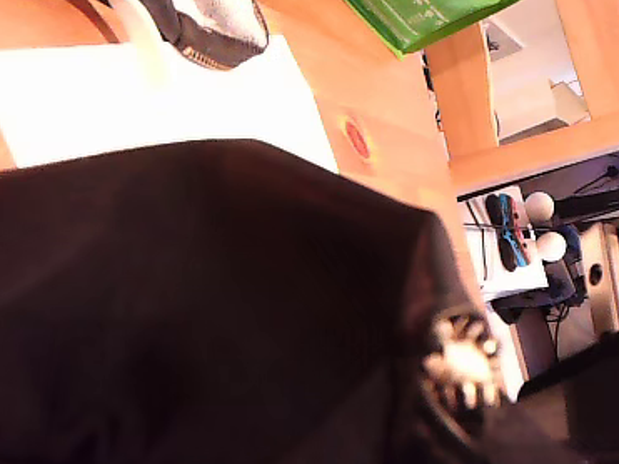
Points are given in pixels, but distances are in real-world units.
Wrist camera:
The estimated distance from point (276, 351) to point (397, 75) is 0.431 m.
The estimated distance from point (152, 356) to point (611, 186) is 3.331 m.
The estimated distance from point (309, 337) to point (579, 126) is 0.553 m.
